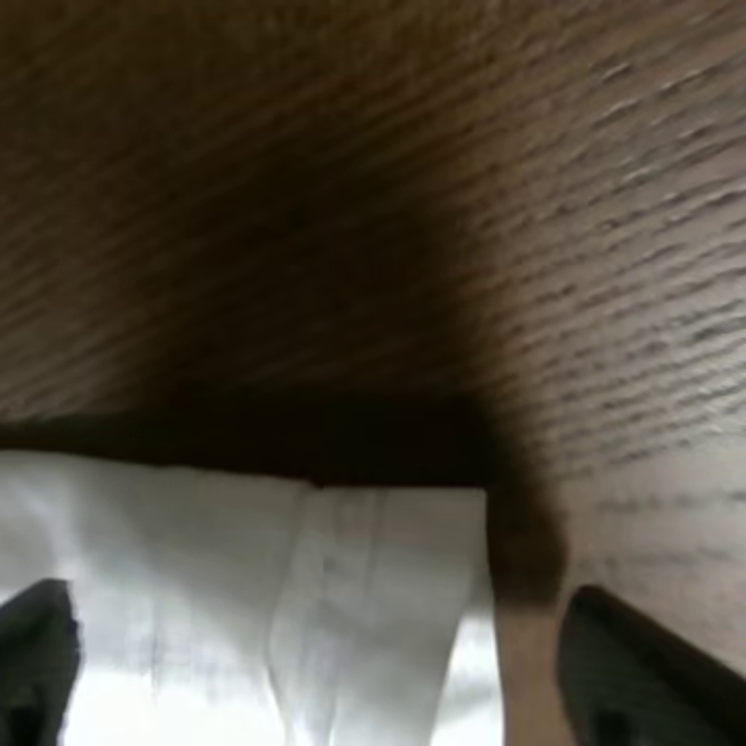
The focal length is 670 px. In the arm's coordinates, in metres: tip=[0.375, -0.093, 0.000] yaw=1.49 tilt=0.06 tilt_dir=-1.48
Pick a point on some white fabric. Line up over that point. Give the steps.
White fabric: at (278, 597)
Spot straight below the gripper: (317, 601)
Offset right in the image: about -0.006 m
Offset up in the image: about 0.000 m
Image right, in the arm's axes = (cos(yaw), sin(yaw)) = (cos(1.49), sin(1.49)) = (0.081, 0.997)
Image up, in the arm's axes = (-sin(yaw), cos(yaw)) = (-0.997, 0.081)
Move = offset right * image right + offset up * image up = -0.006 * (0.081, 0.997) + 0.000 * (-0.997, 0.081) = (0.000, -0.006) m
New position = tip + move = (0.375, -0.093) + (0.000, -0.006) = (0.375, -0.099) m
Length of the move = sqrt(0.000^2 + (-0.006)^2) = 0.006 m
Lined up before the move (within 0.02 m)? 0.006 < 0.02, so yes
